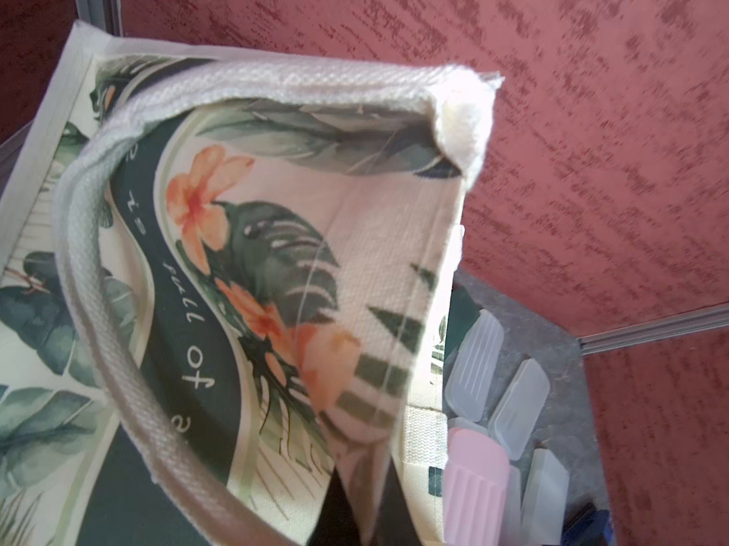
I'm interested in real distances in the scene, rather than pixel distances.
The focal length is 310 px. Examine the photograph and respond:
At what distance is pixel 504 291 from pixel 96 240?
0.784 metres

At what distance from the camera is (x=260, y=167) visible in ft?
0.332

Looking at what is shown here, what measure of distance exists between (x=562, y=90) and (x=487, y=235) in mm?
272

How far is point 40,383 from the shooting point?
135mm

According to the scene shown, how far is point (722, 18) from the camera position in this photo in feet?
1.020

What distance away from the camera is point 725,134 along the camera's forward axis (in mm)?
397

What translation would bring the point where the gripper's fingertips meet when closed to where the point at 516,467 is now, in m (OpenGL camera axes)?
(0.275, -0.280, -0.462)

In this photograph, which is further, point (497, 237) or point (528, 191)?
point (497, 237)

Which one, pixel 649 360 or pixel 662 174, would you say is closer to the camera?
pixel 662 174

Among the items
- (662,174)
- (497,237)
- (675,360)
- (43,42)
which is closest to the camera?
(43,42)

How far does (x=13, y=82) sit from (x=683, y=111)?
0.813 metres

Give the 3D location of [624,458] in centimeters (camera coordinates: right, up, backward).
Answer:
(61.4, -41.1, -72.8)

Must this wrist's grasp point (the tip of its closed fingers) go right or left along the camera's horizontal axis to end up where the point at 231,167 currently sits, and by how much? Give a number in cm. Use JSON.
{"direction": "left", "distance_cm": 4.5}

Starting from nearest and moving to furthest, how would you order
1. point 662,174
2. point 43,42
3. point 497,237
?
point 43,42 → point 662,174 → point 497,237

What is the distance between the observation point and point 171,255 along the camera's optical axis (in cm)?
12.4

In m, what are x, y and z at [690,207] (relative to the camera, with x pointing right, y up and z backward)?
(0.519, 0.098, -0.489)

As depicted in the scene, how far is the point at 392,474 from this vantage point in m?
0.074

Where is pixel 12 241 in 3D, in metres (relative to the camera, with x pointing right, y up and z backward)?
(-0.162, 0.014, -0.140)

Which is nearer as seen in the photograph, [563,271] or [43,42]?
[43,42]

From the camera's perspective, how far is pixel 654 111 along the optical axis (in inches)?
15.32

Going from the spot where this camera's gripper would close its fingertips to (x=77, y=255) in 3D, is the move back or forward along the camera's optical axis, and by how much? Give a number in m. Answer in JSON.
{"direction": "forward", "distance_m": 0.031}

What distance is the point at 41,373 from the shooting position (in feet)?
0.446

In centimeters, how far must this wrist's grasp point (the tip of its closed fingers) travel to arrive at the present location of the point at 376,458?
2.1

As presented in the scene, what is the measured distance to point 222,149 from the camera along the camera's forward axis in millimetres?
107

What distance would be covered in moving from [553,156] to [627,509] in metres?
0.762

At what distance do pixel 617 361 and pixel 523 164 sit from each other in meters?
0.659

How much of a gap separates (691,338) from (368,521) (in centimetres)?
99.6
